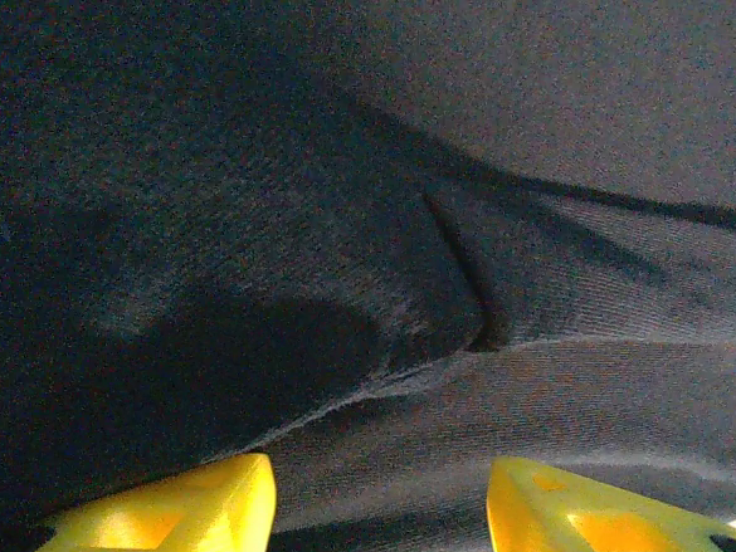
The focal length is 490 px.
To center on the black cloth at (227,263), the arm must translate left.
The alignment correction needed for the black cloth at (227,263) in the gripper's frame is 0.026m to the left and 0.041m up.
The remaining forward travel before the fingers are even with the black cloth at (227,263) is 0.009m.
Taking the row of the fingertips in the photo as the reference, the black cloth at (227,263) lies above it.
